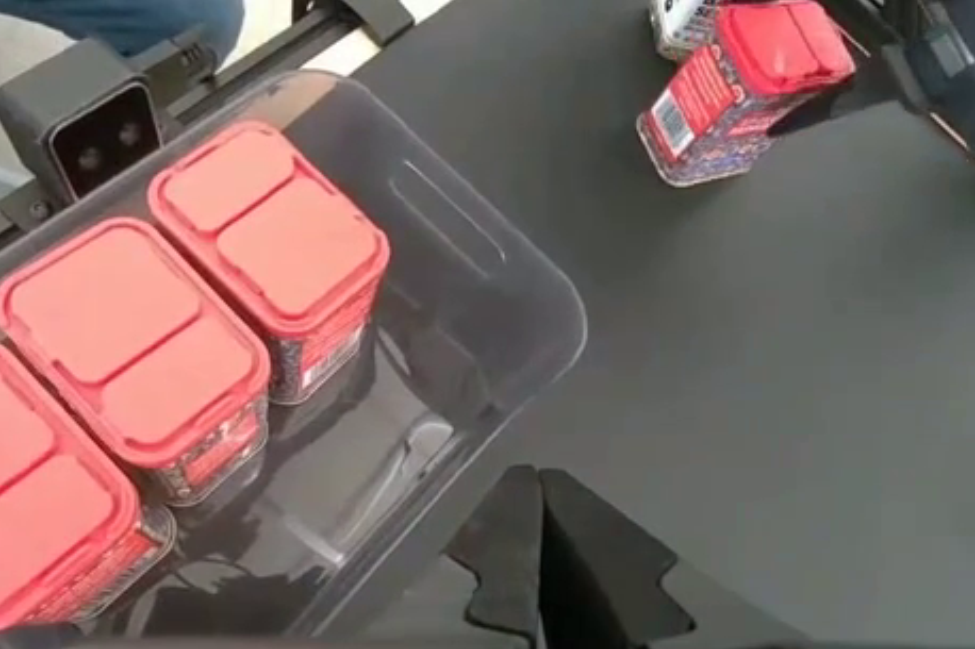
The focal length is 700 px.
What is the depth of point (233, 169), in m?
0.212
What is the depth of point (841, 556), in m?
0.328
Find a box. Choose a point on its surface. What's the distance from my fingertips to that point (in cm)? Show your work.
Where the fingertips would meet: at (543, 496), depth ~ 10.9 cm
Box: at (282, 239), depth ~ 20.8 cm
Forward = object depth - fingertip depth = 20.8 - 10.9 = 9.9 cm
Right of the fingertips ~ -6.9 cm
Down from the fingertips ~ -6.0 cm
Straight-line distance = sqrt(forward**2 + right**2 + down**2) = sqrt(9.9**2 + (-6.9)**2 + (-6.0)**2) = 13.5 cm
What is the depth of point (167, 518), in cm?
23.2
